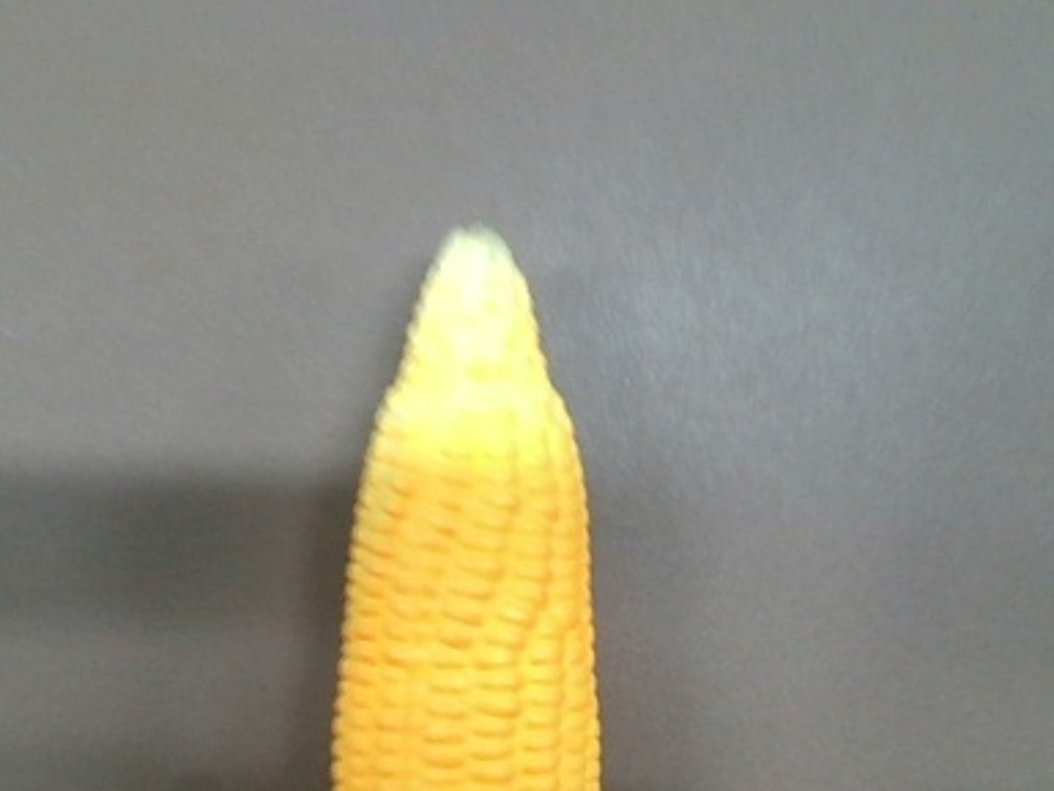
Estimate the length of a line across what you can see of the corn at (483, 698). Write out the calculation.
True size ≈ 4.4 cm
Endpoints: (337, 696), (595, 701)
Apparent size = sqrt((595 - 337)^2 + (701 - 696)^2) = 258 px
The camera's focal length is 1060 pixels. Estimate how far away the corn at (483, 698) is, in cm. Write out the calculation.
Depth = focal length * true size / apparent size = 1060 * 4.4 / 258 = 18.1 cm
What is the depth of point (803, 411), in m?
0.206
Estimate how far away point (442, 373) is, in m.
0.179
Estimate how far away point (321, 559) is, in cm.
20.9
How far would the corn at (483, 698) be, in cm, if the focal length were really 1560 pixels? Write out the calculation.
Depth = focal length * true size / apparent size = 1560 * 4.4 / 258 = 26.6 cm
